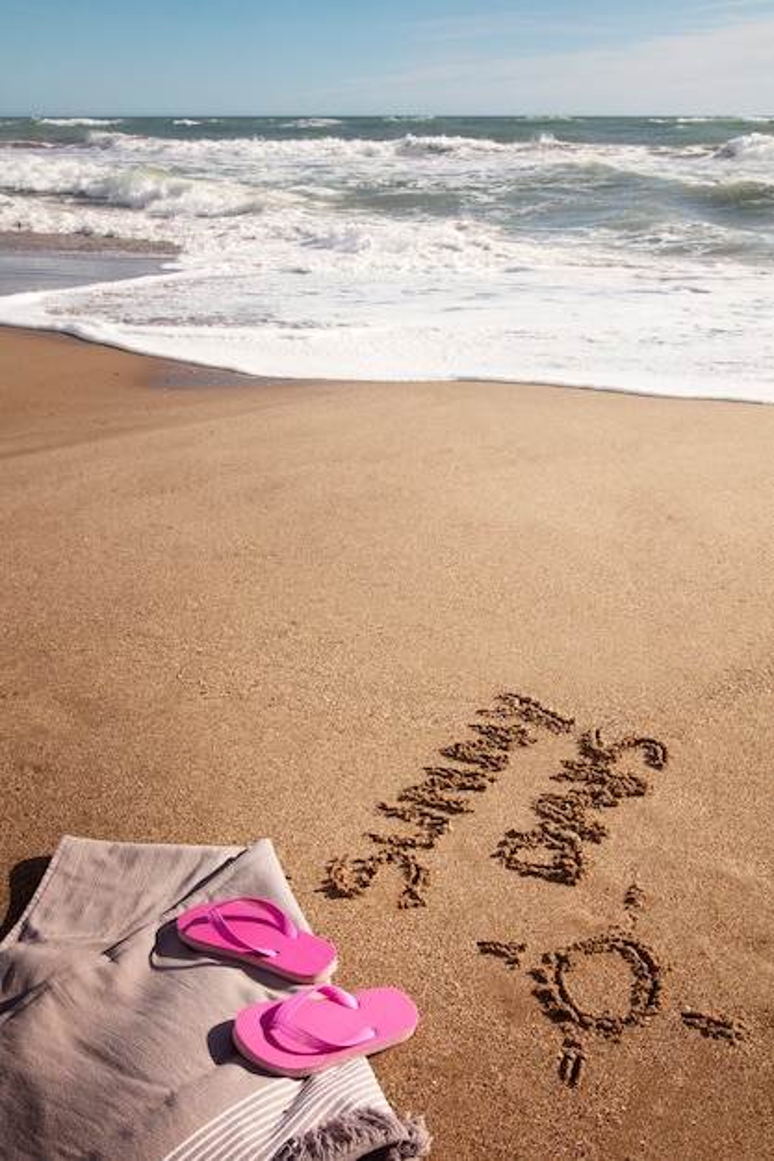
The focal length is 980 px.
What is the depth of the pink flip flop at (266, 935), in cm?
169.8
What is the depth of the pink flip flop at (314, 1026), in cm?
155.9
